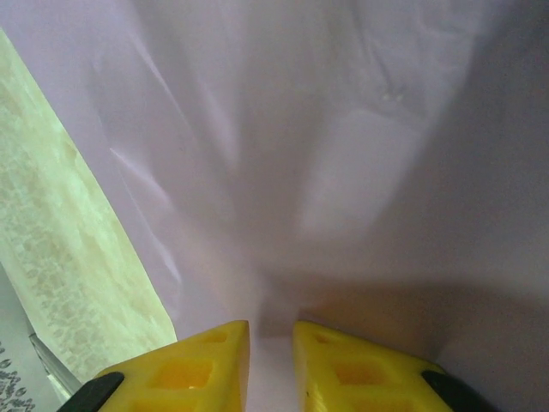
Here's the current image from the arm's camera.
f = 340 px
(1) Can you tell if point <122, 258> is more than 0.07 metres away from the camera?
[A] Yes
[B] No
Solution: A
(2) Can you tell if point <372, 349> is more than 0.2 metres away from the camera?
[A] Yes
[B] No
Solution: B
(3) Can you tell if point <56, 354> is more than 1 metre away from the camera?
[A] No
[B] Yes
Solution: A
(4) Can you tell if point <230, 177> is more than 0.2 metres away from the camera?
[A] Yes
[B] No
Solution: B
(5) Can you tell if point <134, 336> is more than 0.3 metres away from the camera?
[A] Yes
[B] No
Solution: B
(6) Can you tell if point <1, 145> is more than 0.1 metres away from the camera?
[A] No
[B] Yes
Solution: B
